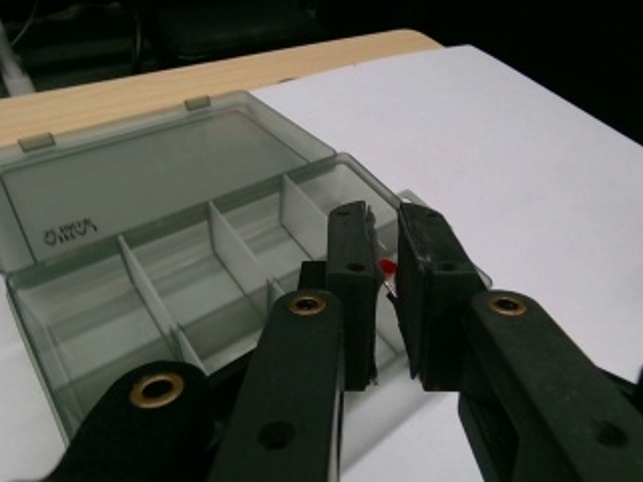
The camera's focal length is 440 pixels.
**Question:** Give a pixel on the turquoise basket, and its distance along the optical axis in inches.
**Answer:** not visible

